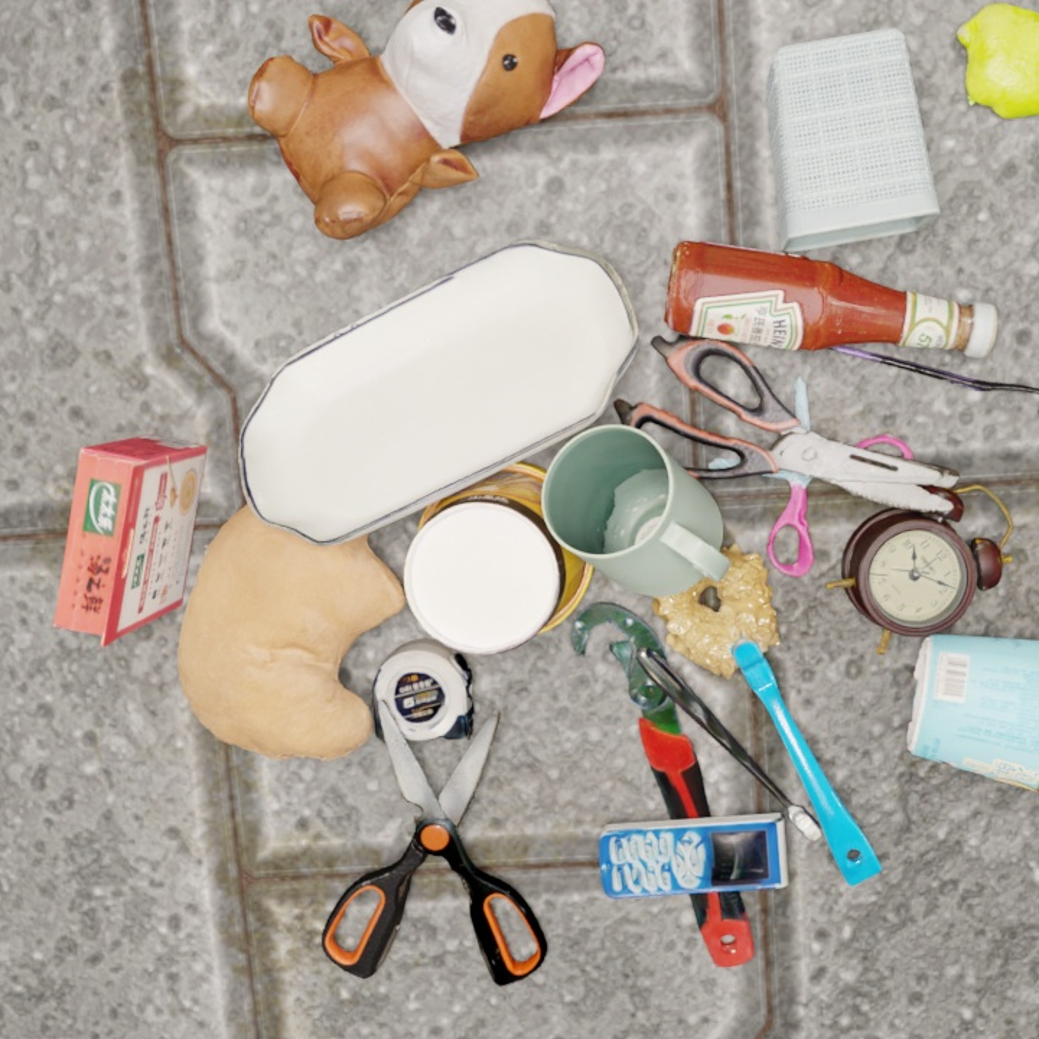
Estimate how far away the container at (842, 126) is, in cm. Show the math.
Edges: (824, 39), (862, 240)
Actual span across the view ≈ 12.4 cm
Span in the image = √((862 - 824)² + (240 - 39)²) = 205 px
Focal length ≈ 1320 px
Distance = focal length · actual span / span in the image = 1320 · 12.4 / 205 = 79.8 cm
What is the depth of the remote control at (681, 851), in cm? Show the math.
Edges: (598, 862), (786, 850)
Actual span across the view ≈ 12.6 cm
Span in the image = √((786 - 598)² + (862 - 850)²) = 188 px
Distance = focal length · actual span / span in the image = 1320 · 12.6 / 188 = 88.5 cm
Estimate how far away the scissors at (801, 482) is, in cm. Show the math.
Edges: (883, 433), (795, 578)
Actual span across the view ≈ 11.1 cm
Span in the image = √((883 - 795)² + (578 - 433)²) = 170 px
Distance = focal length · actual span / span in the image = 1320 · 11.1 / 170 = 86.2 cm
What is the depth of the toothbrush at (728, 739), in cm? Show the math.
Edges: (639, 651), (819, 839)
Actual span across the view ≈ 17.4 cm
Span in the image = √((819 - 639)² + (839 - 651)²) = 260 px
Distance = focal length · actual span / span in the image = 1320 · 17.4 / 260 = 88.3 cm
